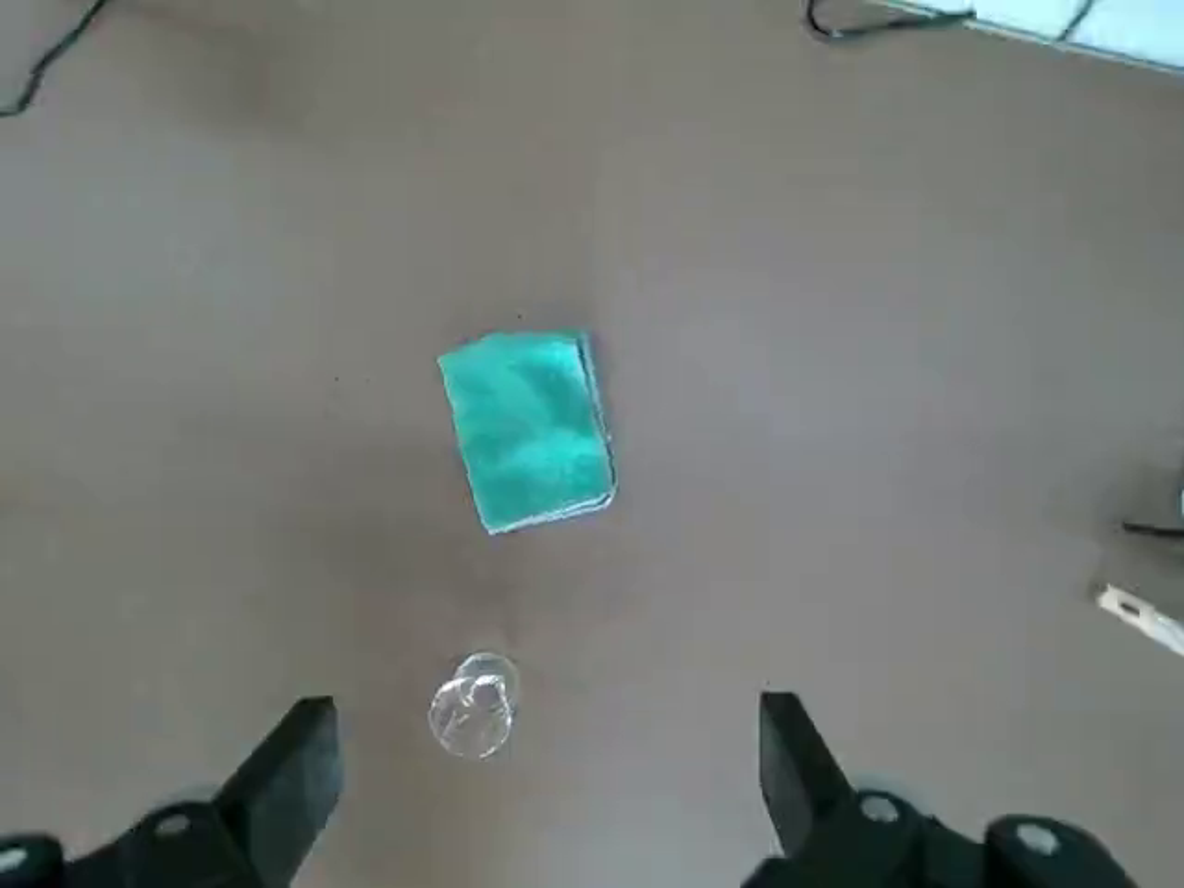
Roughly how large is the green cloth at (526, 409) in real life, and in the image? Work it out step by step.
Physical size ≈ 14.8 cm
Endpoints: (509, 334), (553, 519)
Apparent size = sqrt((553 - 509)^2 + (519 - 334)^2) = 190 px
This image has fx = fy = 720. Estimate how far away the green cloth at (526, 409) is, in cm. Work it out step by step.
Distance = focal length * physical size / apparent size = 720 * 14.8 / 190 = 56.1 cm
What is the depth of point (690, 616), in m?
0.574
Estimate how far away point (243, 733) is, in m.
0.595
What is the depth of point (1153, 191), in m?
0.542
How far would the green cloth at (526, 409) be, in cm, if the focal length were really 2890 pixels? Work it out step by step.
Distance = focal length * physical size / apparent size = 2890 * 14.8 / 190 = 225.1 cm
